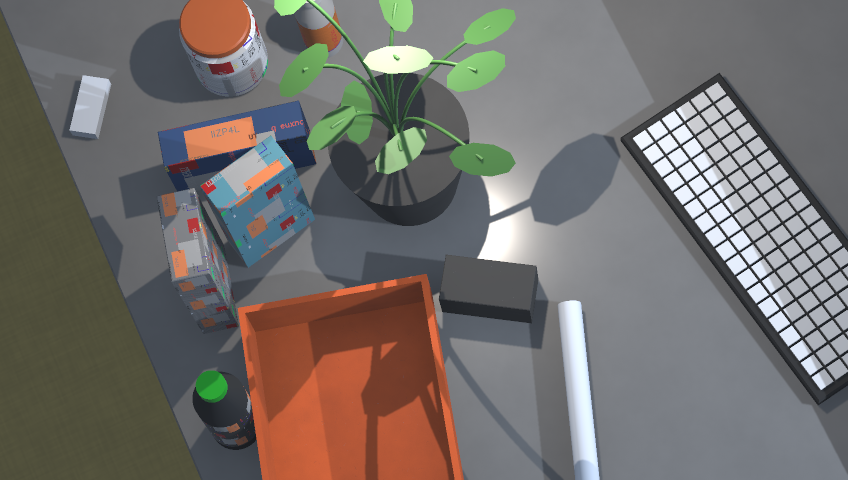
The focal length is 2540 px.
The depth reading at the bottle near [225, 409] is 2.55 metres.
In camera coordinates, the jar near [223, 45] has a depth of 2.69 metres.
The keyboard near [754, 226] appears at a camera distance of 2.69 metres.
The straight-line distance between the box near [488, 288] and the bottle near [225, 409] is 0.31 metres.
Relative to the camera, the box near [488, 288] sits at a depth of 2.66 metres.
